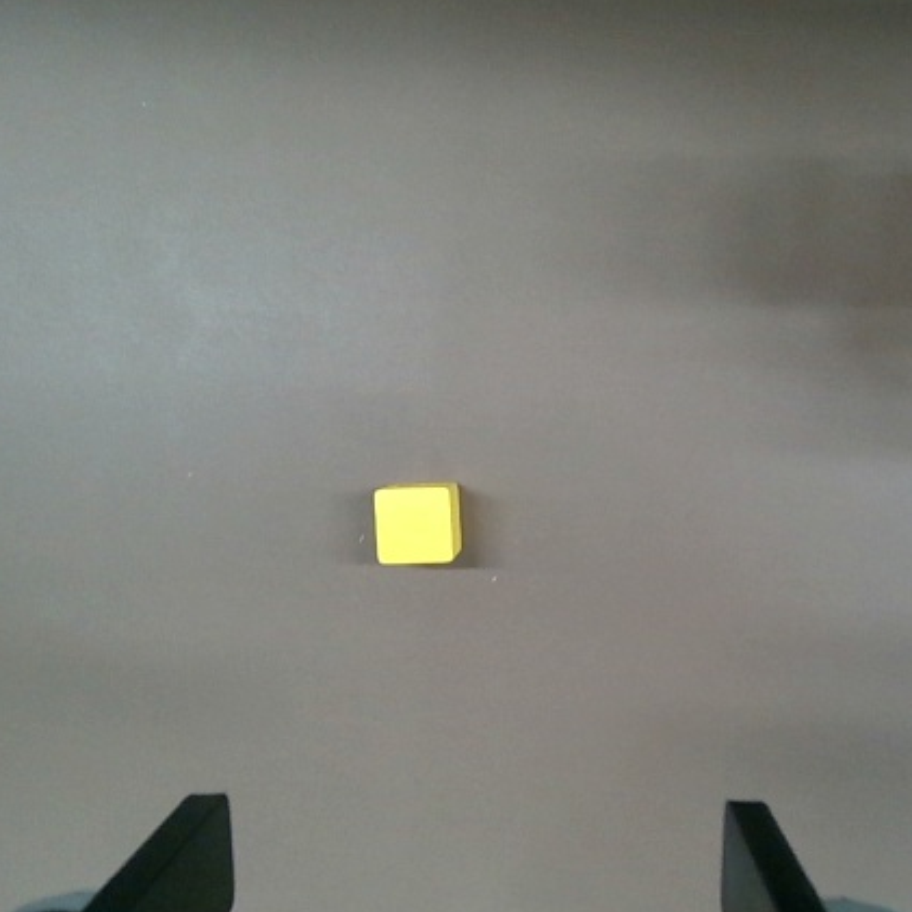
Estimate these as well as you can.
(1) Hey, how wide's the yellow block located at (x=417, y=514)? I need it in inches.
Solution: Just about 2.2 inches.
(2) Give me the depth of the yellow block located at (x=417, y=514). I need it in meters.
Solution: The yellow block located at (x=417, y=514) sits about 0.544 meters away.
